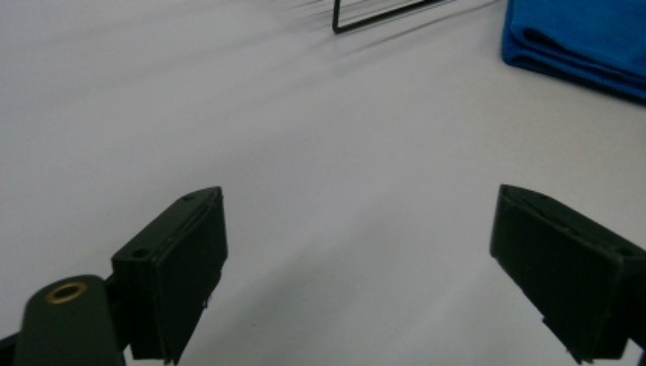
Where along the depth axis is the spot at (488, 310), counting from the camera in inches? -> 5.3 inches
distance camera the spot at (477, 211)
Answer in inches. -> 6.5 inches
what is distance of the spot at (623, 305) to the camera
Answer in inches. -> 2.5 inches
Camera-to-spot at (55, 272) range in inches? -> 5.1 inches
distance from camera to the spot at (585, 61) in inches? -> 9.3 inches
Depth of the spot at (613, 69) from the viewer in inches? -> 9.1 inches
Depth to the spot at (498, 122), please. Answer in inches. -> 8.2 inches
